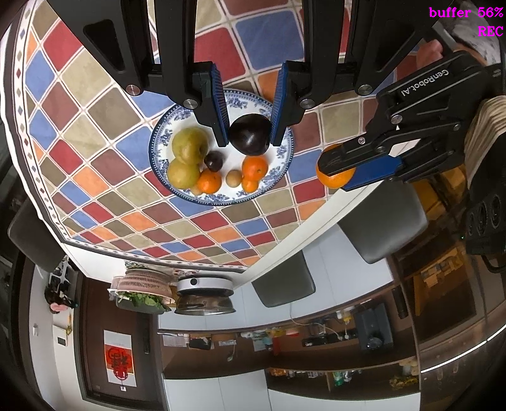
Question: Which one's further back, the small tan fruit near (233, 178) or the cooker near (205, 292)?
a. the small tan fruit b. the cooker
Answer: b

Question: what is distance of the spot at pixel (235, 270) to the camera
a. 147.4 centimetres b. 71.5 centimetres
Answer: b

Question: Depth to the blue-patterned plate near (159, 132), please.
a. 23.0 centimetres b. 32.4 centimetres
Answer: a

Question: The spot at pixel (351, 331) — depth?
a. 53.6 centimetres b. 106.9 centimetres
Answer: b

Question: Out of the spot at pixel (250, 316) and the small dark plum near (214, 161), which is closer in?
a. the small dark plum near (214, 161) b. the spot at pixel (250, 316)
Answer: a

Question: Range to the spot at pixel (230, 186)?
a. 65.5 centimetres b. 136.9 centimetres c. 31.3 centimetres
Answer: c

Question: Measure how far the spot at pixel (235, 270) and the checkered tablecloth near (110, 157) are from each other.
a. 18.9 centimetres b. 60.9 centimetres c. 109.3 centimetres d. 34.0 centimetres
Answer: b

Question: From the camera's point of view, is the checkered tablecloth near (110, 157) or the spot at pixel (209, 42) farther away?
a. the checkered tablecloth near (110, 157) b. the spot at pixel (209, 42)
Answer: a

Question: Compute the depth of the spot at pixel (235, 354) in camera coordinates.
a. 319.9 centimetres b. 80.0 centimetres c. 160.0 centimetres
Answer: c

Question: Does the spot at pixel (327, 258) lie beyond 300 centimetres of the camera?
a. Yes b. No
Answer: b

